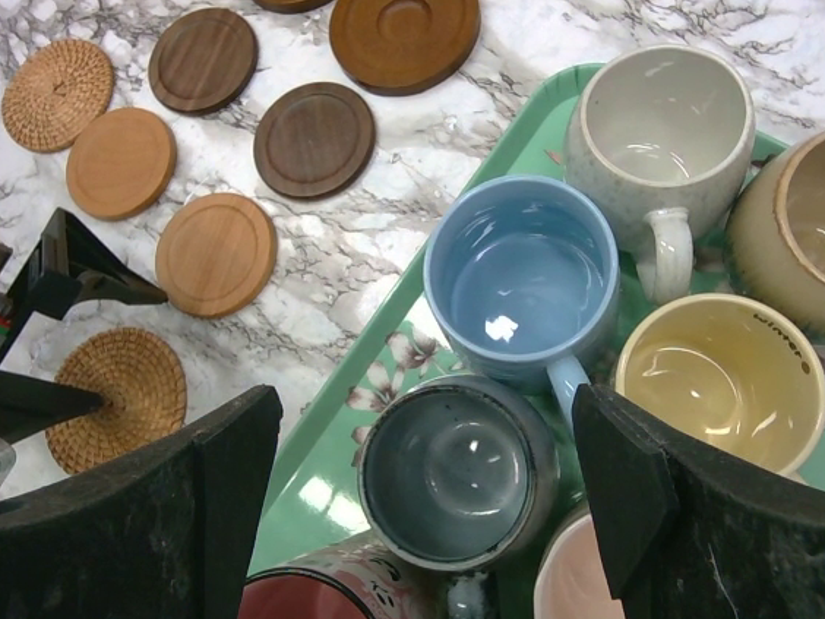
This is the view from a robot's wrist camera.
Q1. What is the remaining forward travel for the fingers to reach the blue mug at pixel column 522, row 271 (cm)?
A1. Roughly 16.5cm ahead of the tips.

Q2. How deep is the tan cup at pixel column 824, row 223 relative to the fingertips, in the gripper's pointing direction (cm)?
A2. About 15.6cm along the axis.

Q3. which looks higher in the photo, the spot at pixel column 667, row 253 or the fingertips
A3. The spot at pixel column 667, row 253 is higher in the photo.

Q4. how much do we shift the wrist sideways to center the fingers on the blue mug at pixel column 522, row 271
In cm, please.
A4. Something like 5.2cm right.

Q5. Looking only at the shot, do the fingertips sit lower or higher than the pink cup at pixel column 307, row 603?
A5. In the shot, the fingertips appear higher than the pink cup at pixel column 307, row 603.

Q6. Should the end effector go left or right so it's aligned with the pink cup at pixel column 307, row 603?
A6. Left, I think.

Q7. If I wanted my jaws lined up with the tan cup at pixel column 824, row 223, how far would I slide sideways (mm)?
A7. From here, 212mm right.

